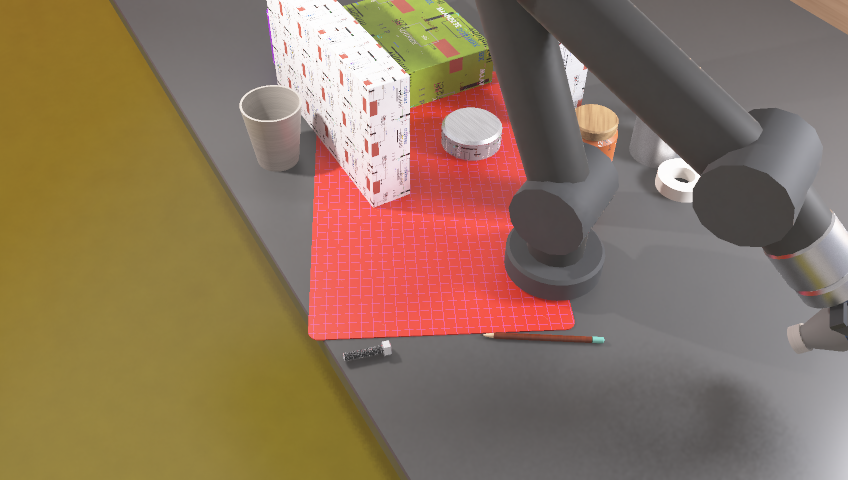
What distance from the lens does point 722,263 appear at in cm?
105.7

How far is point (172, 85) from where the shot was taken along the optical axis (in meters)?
1.307

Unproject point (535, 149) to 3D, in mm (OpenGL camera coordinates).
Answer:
(118, 96, -898)

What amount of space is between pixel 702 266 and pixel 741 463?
27.4cm

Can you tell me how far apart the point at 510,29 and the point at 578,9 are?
0.263 ft

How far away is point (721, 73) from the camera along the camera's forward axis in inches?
53.09

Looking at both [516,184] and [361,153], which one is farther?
[516,184]

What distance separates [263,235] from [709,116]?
0.571m

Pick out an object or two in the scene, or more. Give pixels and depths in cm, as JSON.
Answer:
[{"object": "can", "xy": [471, 134], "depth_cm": 117.3}, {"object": "cup", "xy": [273, 135], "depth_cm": 111.3}]

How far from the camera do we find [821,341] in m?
0.859

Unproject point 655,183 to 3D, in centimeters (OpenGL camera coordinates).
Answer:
(31.6, 7.7, -115.8)

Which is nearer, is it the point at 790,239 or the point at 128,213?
the point at 790,239

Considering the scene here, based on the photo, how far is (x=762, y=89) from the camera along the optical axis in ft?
4.329

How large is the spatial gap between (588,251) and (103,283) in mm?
1426

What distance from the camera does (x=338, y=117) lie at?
3.646ft

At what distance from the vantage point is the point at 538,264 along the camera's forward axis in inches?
39.43

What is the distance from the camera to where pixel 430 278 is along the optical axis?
3.382ft
